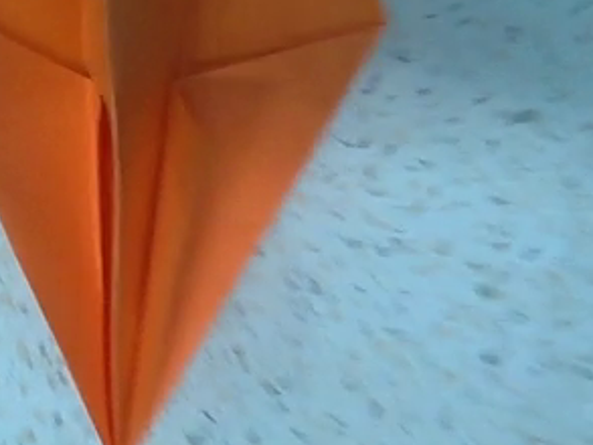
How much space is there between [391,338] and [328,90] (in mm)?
65

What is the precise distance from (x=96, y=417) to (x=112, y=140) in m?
0.07

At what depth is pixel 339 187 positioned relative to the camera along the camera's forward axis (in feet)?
0.66

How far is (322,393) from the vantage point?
0.20m

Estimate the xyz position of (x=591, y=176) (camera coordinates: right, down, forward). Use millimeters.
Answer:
(73, -11, 210)

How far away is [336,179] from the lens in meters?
0.20

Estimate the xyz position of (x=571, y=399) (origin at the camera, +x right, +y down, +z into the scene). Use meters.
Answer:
(0.070, 0.046, 0.211)

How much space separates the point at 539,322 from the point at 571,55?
0.07 metres

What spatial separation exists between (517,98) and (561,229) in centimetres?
3.5

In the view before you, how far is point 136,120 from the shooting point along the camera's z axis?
171 millimetres

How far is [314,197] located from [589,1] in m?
0.08

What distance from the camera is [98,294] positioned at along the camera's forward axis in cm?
17.9

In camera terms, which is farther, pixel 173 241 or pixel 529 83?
pixel 529 83

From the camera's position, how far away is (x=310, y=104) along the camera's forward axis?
0.18 metres

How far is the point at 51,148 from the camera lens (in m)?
0.18

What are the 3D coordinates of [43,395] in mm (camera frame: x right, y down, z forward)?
(-64, 44, 193)

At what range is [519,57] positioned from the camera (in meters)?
0.21

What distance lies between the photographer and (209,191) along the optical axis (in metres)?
0.18

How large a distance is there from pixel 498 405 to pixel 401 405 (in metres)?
0.03
